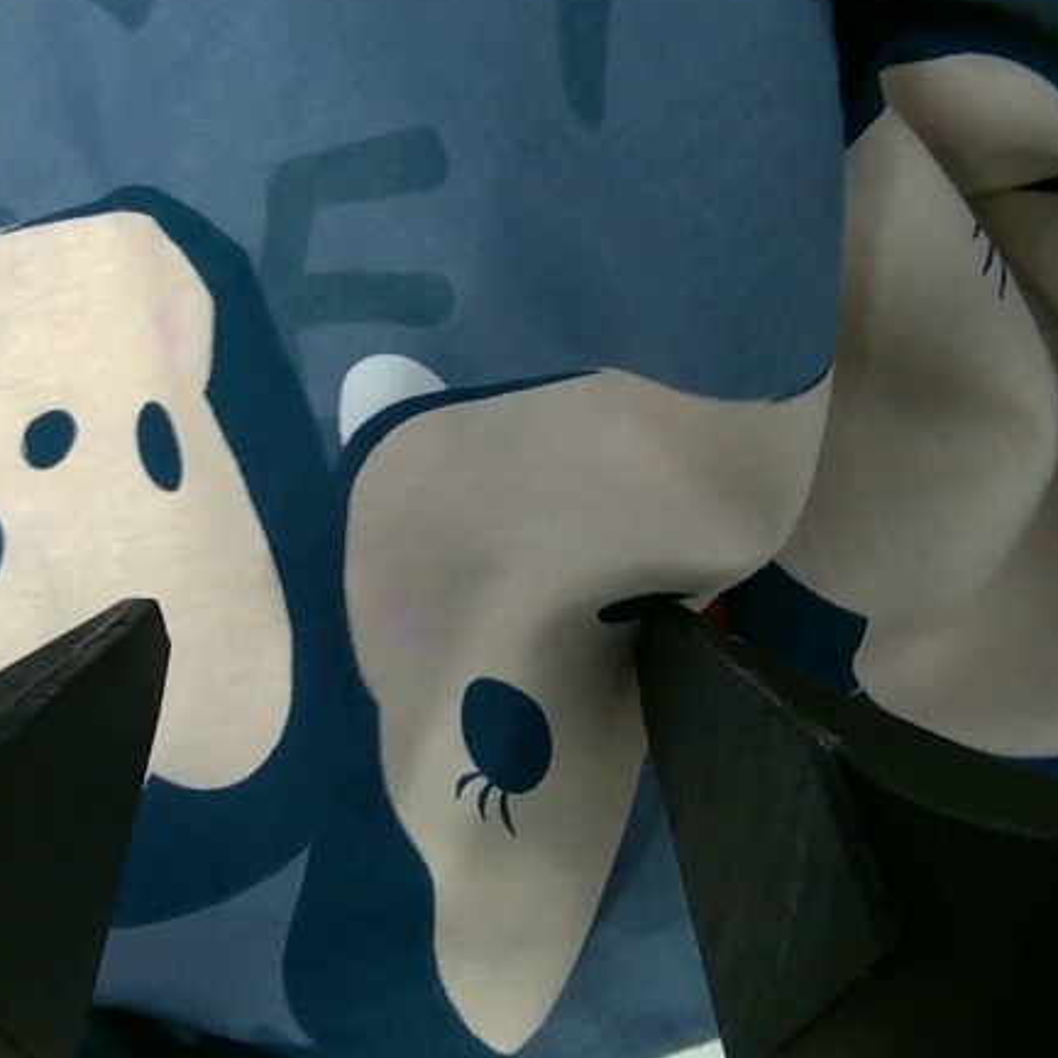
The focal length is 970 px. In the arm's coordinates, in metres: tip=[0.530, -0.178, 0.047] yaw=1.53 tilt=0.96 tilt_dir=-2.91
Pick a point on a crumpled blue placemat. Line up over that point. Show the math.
Crumpled blue placemat: pixel (428, 272)
Going straight down, the gripper lands at: (404, 620)
Gap right in the image: about 0.008 m
Gap up in the image: about 0.051 m
Image right, in the arm's axes = (cos(yaw), sin(yaw)) = (cos(1.53), sin(1.53)) = (0.041, 0.999)
Image up, in the arm's axes = (-sin(yaw), cos(yaw)) = (-0.999, 0.041)
Move = gap right * image right + gap up * image up = 0.008 * (0.041, 0.999) + 0.051 * (-0.999, 0.041) = (-0.051, 0.010) m
Goal = tip + move = (0.530, -0.178) + (-0.051, 0.010) = (0.479, -0.168) m
Length of the move = sqrt((-0.051)^2 + 0.010^2) = 0.052 m
Lined up to begin with (within 0.02 m)? 0.052 >= 0.02, so no
